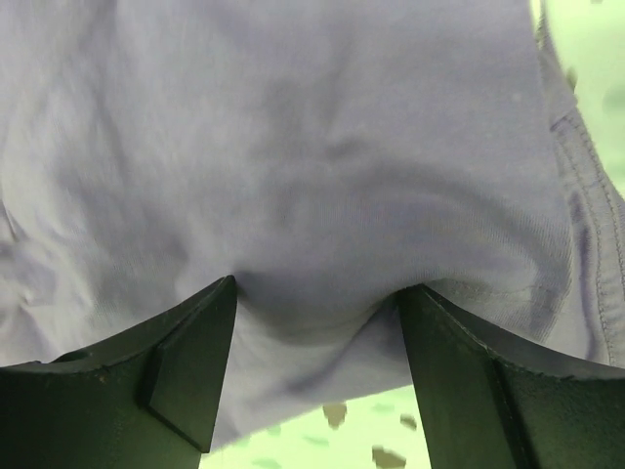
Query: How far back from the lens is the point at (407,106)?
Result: About 11.8 cm
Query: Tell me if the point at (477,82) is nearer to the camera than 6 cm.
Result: No
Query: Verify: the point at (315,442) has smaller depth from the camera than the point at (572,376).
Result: No
